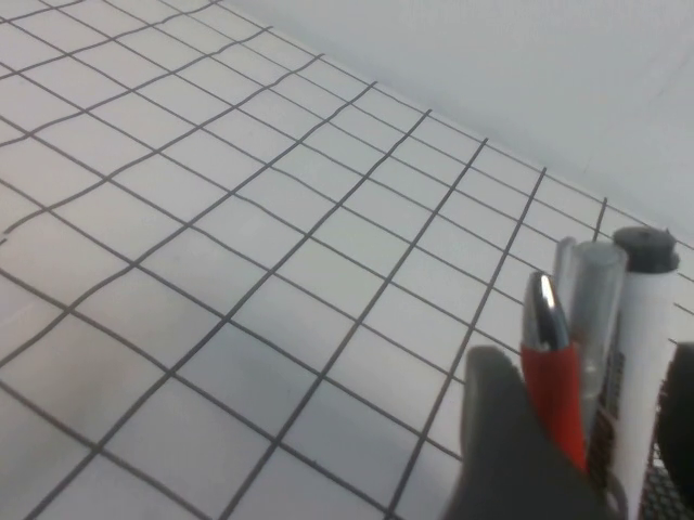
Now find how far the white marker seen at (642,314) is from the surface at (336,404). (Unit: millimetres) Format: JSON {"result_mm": 148}
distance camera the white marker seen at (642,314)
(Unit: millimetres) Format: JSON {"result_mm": 146}
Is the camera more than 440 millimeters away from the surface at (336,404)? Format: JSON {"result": false}
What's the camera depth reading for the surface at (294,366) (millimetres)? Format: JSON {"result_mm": 278}
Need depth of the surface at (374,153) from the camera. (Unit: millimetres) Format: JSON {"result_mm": 437}
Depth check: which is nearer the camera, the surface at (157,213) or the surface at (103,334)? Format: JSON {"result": "surface at (103,334)"}
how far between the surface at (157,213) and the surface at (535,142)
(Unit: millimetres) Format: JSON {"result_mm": 297}
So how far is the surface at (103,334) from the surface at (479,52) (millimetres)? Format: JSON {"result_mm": 344}
